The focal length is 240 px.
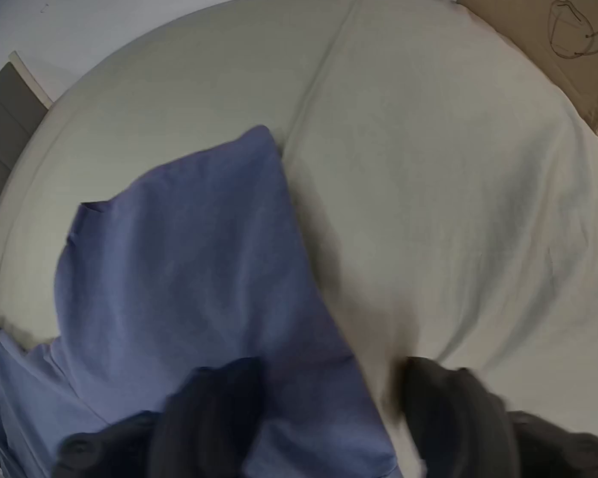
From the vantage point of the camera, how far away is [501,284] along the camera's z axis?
0.093 m

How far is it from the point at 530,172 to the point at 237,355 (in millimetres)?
219

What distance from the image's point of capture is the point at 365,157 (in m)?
0.134

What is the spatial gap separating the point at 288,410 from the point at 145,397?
8.2 centimetres

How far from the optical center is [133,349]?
0.109 metres

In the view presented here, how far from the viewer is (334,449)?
7.8 centimetres

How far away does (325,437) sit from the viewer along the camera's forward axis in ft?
0.267

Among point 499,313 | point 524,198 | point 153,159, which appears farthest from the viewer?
point 153,159

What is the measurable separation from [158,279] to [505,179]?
0.726 ft

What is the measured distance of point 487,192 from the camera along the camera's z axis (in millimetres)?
114

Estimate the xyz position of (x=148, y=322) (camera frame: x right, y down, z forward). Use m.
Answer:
(-0.085, 0.043, 0.114)

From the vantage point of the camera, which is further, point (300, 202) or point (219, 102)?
point (219, 102)

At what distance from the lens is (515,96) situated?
153 mm

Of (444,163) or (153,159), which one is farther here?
(153,159)

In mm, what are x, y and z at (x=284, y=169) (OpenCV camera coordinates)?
(-9, -40, 138)

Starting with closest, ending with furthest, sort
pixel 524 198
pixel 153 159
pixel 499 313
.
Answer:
1. pixel 499 313
2. pixel 524 198
3. pixel 153 159

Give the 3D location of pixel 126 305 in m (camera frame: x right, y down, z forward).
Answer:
(-0.105, 0.037, 0.121)

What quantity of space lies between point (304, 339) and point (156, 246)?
101 mm

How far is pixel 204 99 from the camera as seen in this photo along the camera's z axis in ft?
0.617

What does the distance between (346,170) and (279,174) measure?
3.7 cm

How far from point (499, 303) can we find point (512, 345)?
2.3cm

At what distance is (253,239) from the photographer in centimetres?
12.3

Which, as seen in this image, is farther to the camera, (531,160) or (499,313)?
(531,160)
